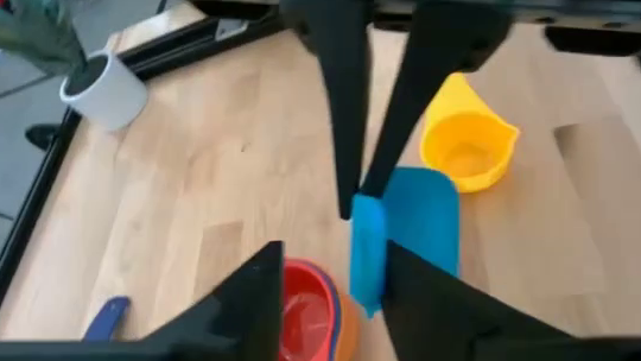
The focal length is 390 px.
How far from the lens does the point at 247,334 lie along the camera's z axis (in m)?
0.060

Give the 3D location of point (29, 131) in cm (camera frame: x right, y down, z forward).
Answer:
(-47.0, -8.0, 59.4)

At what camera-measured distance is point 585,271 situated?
0.843ft

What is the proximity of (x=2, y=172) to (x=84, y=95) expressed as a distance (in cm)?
268.3

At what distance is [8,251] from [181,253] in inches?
11.15

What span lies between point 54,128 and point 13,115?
9.884 feet

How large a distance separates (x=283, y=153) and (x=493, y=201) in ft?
0.687

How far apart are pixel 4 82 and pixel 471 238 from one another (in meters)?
4.260

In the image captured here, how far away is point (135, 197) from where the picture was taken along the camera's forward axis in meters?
0.468

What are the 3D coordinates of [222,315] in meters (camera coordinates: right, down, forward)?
(-0.016, 0.022, 0.062)

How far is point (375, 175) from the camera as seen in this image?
143 millimetres

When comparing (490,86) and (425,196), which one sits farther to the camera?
(490,86)

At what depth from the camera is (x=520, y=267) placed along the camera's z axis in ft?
0.892

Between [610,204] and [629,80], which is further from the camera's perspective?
[629,80]

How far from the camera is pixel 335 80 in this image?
13.9cm

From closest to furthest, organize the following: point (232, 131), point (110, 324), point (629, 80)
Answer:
point (629, 80) < point (110, 324) < point (232, 131)

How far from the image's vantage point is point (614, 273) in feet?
0.823

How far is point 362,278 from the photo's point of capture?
0.343 ft

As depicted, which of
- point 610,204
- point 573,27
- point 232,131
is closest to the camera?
point 573,27

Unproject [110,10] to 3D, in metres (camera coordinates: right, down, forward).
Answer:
(-1.679, -1.365, 3.005)

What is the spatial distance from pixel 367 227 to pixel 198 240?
324 mm

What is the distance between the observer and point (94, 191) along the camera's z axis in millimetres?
509

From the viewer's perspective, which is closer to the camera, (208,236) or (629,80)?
(629,80)
